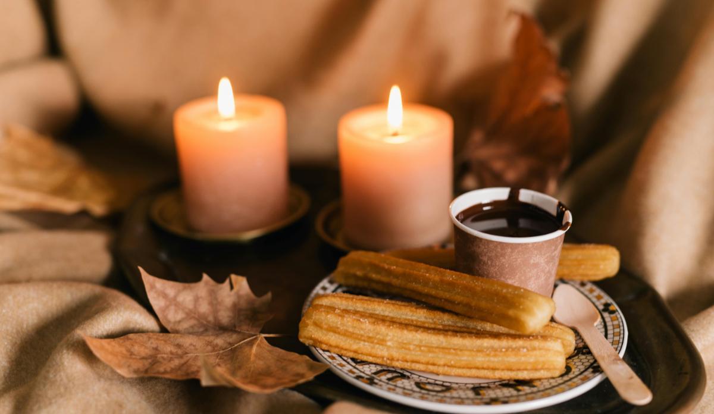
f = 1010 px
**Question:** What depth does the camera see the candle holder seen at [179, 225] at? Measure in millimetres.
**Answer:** The depth is 651 millimeters.

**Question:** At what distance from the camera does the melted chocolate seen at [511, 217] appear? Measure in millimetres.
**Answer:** The camera is 511 millimeters from the melted chocolate seen at [511, 217].

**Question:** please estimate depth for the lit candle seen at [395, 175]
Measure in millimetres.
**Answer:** It's about 582 millimeters away.

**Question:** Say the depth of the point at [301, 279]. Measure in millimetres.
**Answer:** 584 millimeters, roughly.

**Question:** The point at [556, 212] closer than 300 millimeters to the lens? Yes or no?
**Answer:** No.

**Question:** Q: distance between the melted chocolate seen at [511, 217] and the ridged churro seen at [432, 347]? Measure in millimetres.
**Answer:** That's roughly 83 millimeters.

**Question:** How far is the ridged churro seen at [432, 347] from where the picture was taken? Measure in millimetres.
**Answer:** Roughly 474 millimeters.

